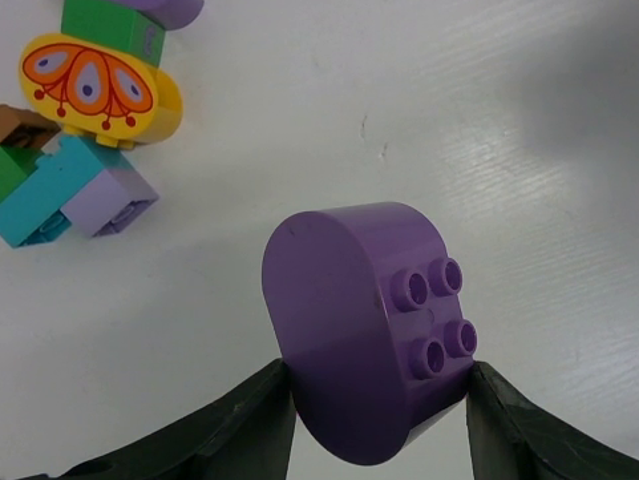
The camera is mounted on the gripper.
After swapping the rounded purple brick near (362, 281) with the green brick near (4, 168), is the green brick near (4, 168) on the left or right side of the rounded purple brick near (362, 281), as seen by the camera?
Answer:
right
If someone said the green brick near (4, 168) is farther from the camera than the rounded purple brick near (362, 281), would they be right or wrong?
Answer:
right
If this image were shown on a transparent display and viewed from its front, is the rounded purple brick near (362, 281) to the left or right of the lilac brick near (117, 194)?
Answer:
right
Suppose you list the objects from nearest to farthest relative to the camera. Is the rounded purple brick near (362, 281) listed later than the lilac brick near (117, 194)?
Answer:
no
Should I tell a person facing the camera to turn to their right from the lilac brick near (117, 194) to find the green brick near (4, 168)?
Answer:
yes
